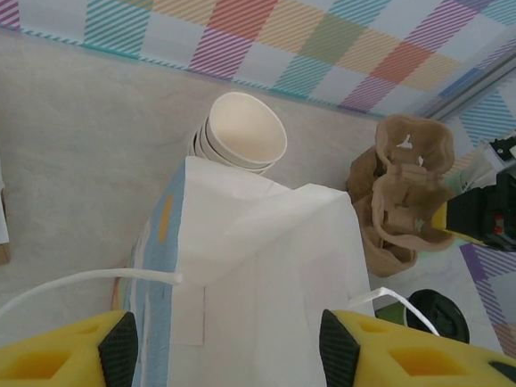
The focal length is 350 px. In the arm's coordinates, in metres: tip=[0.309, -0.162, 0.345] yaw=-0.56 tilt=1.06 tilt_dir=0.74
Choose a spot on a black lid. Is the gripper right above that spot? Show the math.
Black lid: at (441, 311)
Going straight down, the gripper lands at: (86, 386)
Offset right in the picture ≈ 0.384 m
Offset up in the picture ≈ 0.080 m
Picture right, in the arm's axes = (cos(yaw), sin(yaw)) = (cos(-0.56), sin(-0.56)) = (0.847, -0.531)
Picture up, in the arm's axes = (-sin(yaw), cos(yaw)) = (0.531, 0.847)
Move = offset right × picture right + offset up × picture up = 0.384 × (0.847, -0.531) + 0.080 × (0.531, 0.847) = (0.368, -0.136) m
Goal = tip + move = (0.309, -0.162) + (0.368, -0.136) = (0.677, -0.298) m
Length of the move = √(0.368² + (-0.136)²) = 0.392 m
Lined up (within 0.02 m)? 0.392 ≥ 0.02, so no
